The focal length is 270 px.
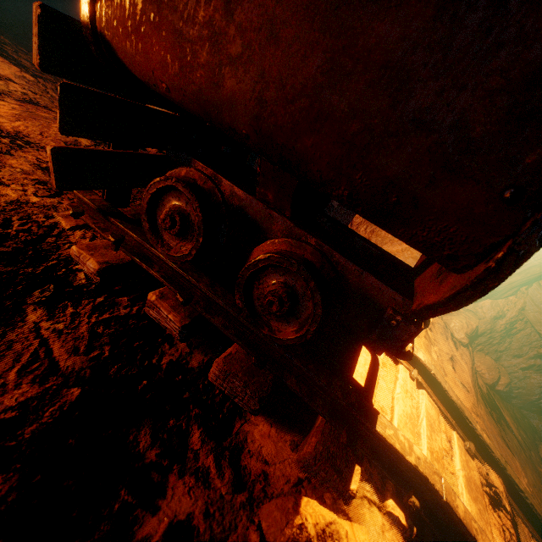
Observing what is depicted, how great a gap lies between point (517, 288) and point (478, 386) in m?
1.01

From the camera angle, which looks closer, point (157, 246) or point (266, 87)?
point (266, 87)

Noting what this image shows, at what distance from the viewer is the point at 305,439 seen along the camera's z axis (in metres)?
0.95

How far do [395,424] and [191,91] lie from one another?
4.79 ft

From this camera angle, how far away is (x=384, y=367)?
4.81 feet

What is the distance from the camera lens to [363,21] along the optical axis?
575 mm

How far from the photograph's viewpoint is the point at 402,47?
56 cm

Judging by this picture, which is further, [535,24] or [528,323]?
[528,323]

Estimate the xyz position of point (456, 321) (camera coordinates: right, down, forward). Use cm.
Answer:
(169, 46, 246)

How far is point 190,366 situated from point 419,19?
47.4 inches

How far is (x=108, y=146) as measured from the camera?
4.48 ft

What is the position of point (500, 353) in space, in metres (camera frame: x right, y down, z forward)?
(2.67, 0.96, 3.14)

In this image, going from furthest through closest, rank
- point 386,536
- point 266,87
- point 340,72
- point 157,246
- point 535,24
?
1. point 157,246
2. point 386,536
3. point 266,87
4. point 340,72
5. point 535,24

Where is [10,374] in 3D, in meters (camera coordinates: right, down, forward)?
(-0.77, 0.31, 0.80)

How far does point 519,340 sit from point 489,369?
0.56 meters

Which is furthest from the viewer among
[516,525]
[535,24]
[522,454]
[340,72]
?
[522,454]

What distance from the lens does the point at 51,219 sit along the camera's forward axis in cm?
126

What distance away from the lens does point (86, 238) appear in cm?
129

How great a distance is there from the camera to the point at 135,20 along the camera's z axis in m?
0.83

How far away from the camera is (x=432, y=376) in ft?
4.94

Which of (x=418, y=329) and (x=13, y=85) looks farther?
(x=13, y=85)

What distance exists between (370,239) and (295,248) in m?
2.50

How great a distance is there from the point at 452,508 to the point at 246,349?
853 mm
